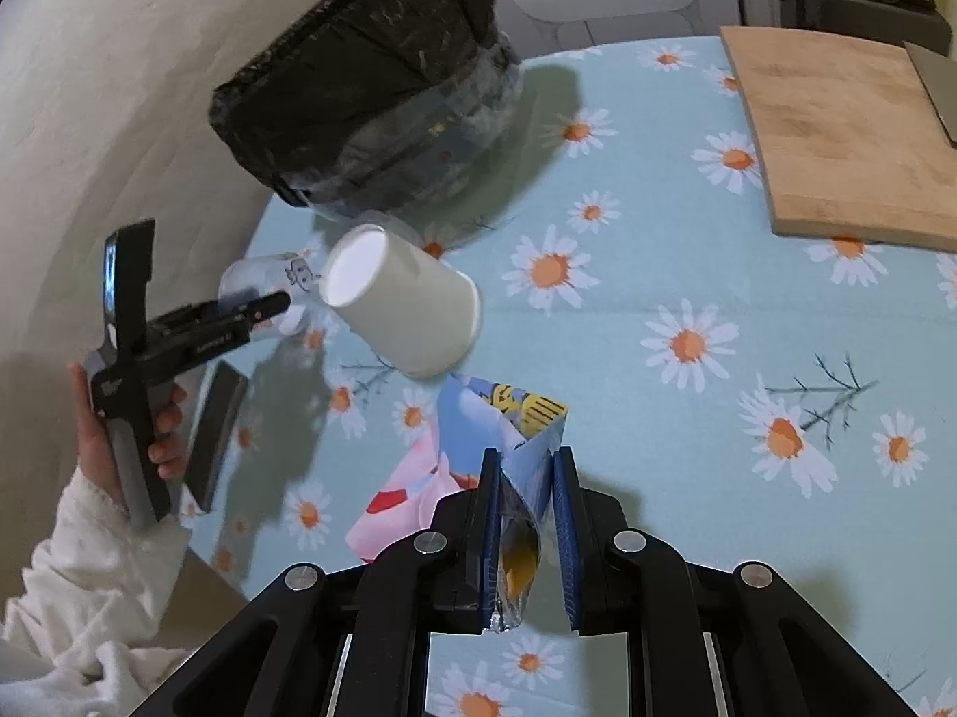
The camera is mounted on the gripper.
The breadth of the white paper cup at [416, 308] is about 7 centimeters.
